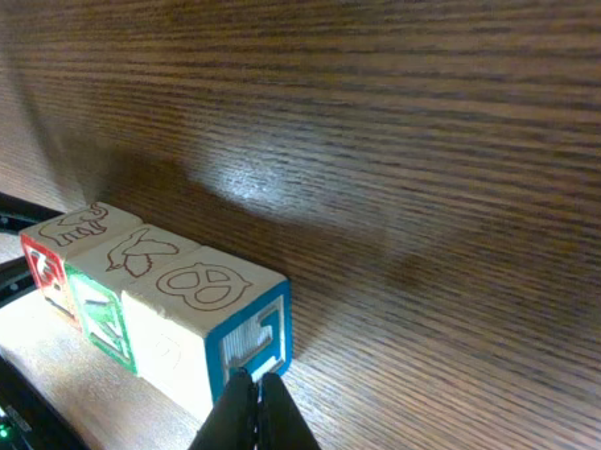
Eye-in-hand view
<question>Where's the green block at (97, 304) relative to the claw, left or right?</question>
<answer>left</answer>
<question>How far does the camera sit from the green block at (97, 304)? (in centimetres) A rough figure will do. Just the number.</question>
<answer>12</answer>
